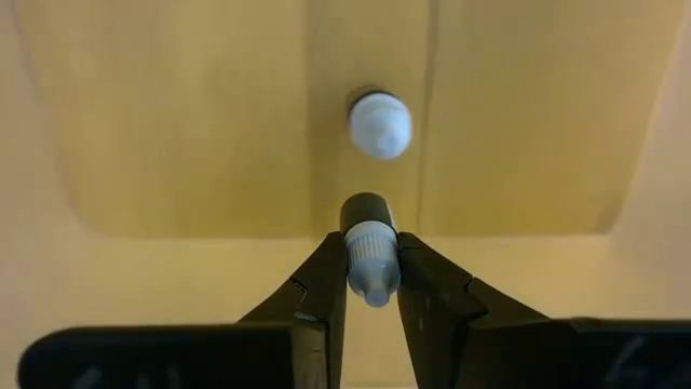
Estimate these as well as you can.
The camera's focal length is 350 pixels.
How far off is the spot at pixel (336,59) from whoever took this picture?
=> 12.6 cm
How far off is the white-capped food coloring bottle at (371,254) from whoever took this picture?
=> 9.2 cm
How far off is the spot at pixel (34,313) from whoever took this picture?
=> 16.4 cm
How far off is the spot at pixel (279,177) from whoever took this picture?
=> 14.1 cm
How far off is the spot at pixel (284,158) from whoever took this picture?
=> 13.8 cm
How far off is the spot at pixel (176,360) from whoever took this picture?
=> 3.3 cm
